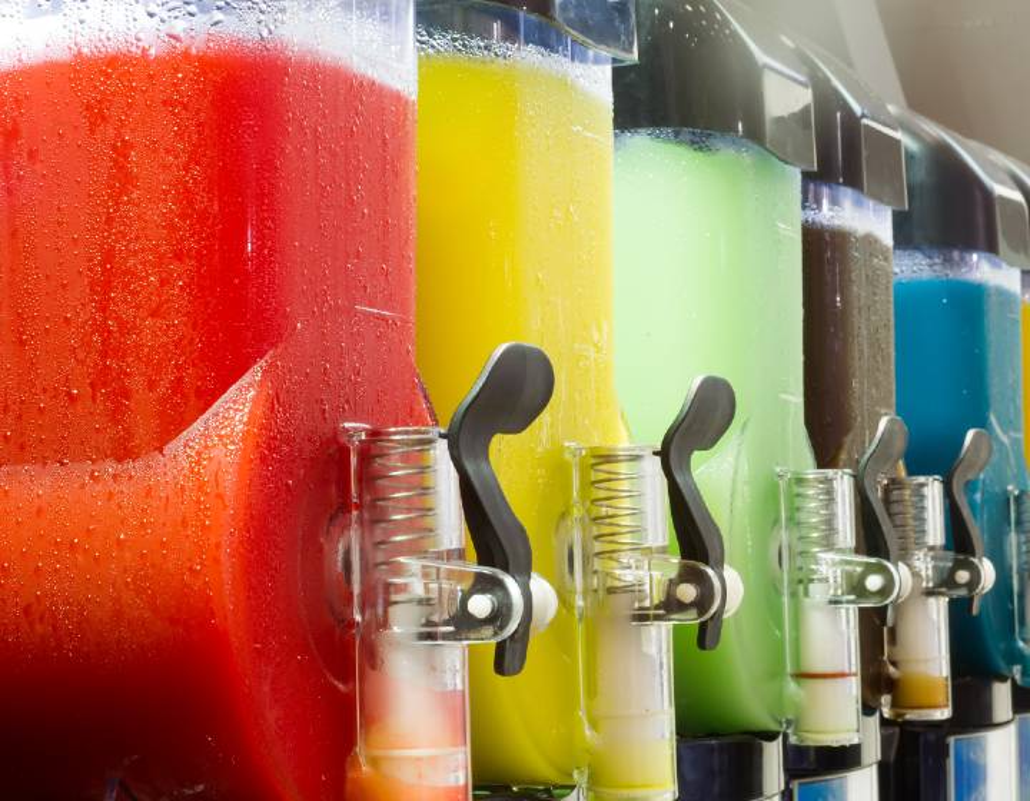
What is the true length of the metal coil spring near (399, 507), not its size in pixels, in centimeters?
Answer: 5.6
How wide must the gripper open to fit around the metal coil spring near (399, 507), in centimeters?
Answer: 2.4
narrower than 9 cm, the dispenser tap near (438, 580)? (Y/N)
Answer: Y
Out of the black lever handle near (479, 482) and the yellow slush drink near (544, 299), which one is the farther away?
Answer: yellow slush drink
